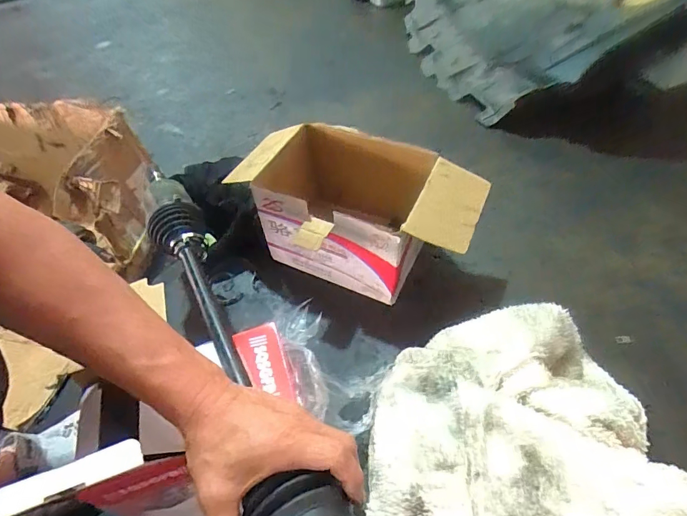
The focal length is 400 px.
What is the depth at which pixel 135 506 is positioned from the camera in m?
0.430

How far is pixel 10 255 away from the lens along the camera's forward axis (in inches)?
12.01

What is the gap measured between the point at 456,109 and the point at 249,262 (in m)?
0.728

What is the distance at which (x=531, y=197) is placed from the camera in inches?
33.53

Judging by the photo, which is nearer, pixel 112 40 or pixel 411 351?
pixel 411 351

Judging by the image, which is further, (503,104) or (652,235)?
(503,104)

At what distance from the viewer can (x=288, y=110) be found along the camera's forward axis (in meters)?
1.244

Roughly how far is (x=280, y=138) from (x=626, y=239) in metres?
0.687

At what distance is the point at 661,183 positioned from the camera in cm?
82.6

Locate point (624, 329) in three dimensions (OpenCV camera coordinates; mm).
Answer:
(468, 119, 664)

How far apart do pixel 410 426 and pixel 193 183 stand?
0.636m

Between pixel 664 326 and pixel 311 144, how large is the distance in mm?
709

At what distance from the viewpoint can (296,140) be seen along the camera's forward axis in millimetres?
815

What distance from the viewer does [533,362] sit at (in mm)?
451

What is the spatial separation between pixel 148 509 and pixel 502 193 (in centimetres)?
81.1

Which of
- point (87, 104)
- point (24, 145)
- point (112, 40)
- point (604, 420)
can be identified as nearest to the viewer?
point (604, 420)

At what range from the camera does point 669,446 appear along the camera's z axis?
0.543m

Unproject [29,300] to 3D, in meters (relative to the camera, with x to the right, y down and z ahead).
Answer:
(-0.241, 0.033, 0.313)

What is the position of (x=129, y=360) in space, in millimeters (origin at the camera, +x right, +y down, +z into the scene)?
(-171, 82, 327)

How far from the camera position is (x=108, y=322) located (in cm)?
32.8

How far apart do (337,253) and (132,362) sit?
0.412 metres

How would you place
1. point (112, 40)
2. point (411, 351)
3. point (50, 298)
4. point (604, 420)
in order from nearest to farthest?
1. point (50, 298)
2. point (604, 420)
3. point (411, 351)
4. point (112, 40)

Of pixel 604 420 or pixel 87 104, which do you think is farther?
pixel 87 104
